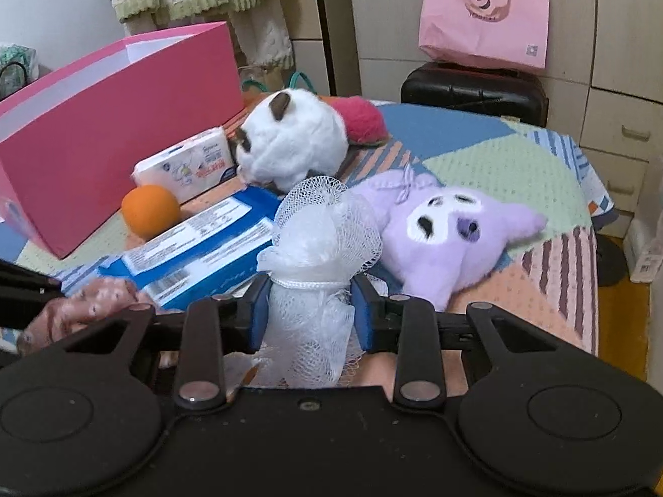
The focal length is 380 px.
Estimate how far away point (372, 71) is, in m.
1.087
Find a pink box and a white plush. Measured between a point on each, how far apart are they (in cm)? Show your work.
Pink box: pixel (52, 155), depth ≈ 23.2 cm
White plush: pixel (309, 139), depth ≈ 25.3 cm
Difference in the image plane ≈ 19.2 cm
Depth difference = 25.3 − 23.2 = 2.1 cm
Distance = √(difference in the image plane² + depth difference²) = √(19.2² + 2.1²) = 19.3 cm
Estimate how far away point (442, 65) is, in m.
0.871
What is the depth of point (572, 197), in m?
0.232
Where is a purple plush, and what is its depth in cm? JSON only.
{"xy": [444, 239], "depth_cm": 17.3}
